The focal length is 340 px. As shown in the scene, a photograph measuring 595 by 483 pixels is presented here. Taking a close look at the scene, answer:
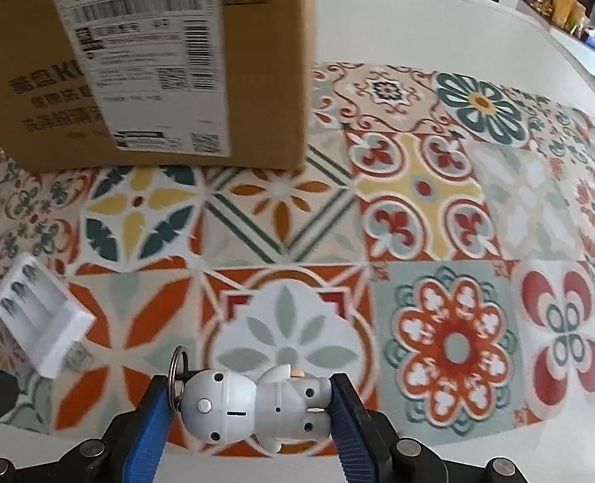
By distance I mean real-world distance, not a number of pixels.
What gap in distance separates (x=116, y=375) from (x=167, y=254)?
0.248 feet

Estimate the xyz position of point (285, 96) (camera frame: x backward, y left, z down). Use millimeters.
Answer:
(-157, 4, -71)

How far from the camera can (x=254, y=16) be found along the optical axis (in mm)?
117

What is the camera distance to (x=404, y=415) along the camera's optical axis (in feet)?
0.487

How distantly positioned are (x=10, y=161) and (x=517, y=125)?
473 mm

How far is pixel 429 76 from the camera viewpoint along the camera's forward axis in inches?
10.85

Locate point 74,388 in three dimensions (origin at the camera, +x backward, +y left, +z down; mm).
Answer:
(-148, 124, 80)

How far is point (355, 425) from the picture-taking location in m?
0.081

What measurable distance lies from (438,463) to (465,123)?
10.18 inches

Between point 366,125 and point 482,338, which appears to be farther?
point 366,125

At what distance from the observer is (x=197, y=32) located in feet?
0.404

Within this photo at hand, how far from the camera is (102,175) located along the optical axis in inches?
8.58

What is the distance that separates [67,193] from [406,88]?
0.284 metres

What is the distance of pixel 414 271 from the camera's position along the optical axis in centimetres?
18.5

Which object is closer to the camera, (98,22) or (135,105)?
(98,22)

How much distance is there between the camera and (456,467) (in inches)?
2.61

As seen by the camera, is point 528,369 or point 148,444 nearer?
point 148,444

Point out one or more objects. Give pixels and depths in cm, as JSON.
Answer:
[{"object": "cardboard box", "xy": [156, 63], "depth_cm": 13.8}, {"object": "small white robot-figure keychain", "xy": [255, 409], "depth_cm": 9.7}, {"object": "patterned tablecloth", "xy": [455, 224], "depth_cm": 20.0}]
